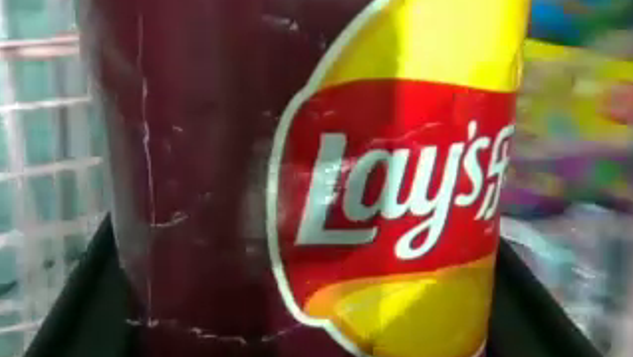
Query: From this vantage point, how far off is pixel (624, 34) in m?
Result: 0.427 meters.
Query: Out of pixel (564, 227) and pixel (612, 302), which is closer in?
Result: Pixel (564, 227).
Query: Camera distance of pixel (576, 82) in m?
Result: 0.419 meters.
Query: Can you measure pixel (596, 84) to pixel (542, 104) in m?
Result: 0.044 meters.
Query: Quick check: how far is pixel (624, 34) from pixel (612, 302) in m?
Result: 0.197 meters.
Query: How much distance separates the camera from pixel (542, 104) in m?
Result: 0.409 meters.
